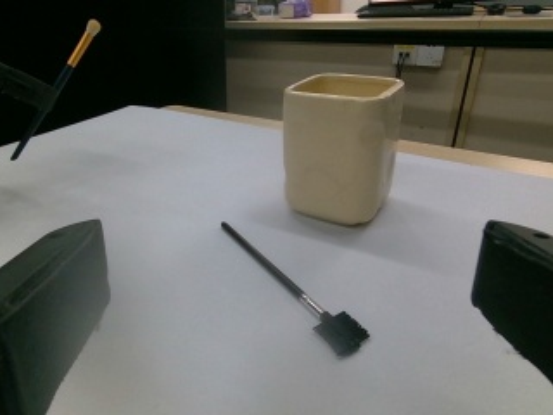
Prompt: Give me the width of the cup, please.
Response: Something like 9 cm.

Prompt: What is the length of the cup at its widest or tallest, whichever is longer?
Response: I'd guess 13 cm.

Prompt: Nearer to camera: the cup, or the brush at 341,331?
Response: It's the brush.

